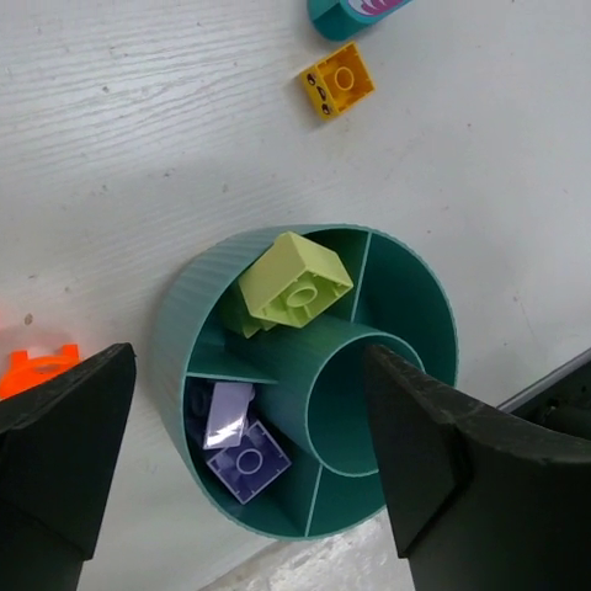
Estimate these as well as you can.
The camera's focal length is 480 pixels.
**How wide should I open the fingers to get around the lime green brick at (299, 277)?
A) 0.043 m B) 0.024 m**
A

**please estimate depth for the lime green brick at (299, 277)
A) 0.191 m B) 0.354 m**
A

